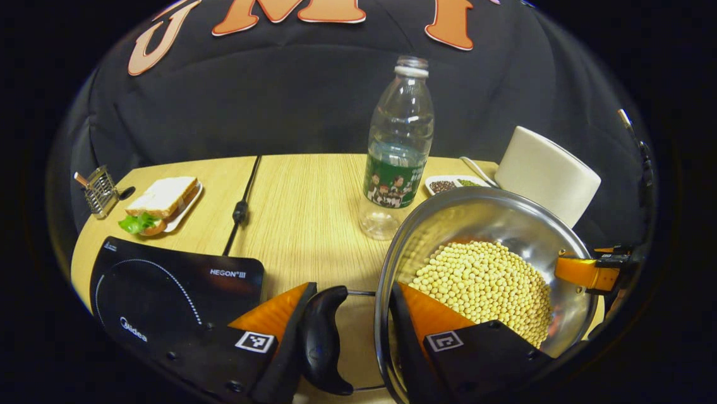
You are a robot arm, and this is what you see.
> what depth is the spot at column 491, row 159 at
52.2 cm.
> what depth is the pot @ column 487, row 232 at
21.3 cm.
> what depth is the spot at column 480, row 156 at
51.1 cm.
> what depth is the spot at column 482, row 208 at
19.6 cm.
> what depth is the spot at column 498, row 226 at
20.8 cm.
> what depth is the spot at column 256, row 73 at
27.8 cm.
